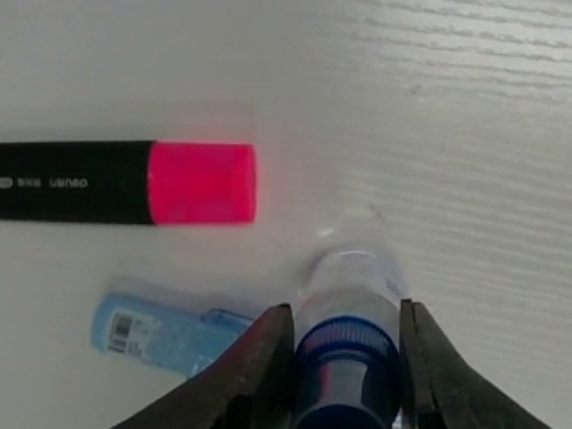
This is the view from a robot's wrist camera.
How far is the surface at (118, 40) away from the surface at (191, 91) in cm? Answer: 2.9 centimetres
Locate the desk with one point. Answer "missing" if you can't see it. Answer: (547, 11)
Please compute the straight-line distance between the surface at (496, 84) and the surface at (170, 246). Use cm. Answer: 12.4 centimetres
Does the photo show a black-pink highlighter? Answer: yes
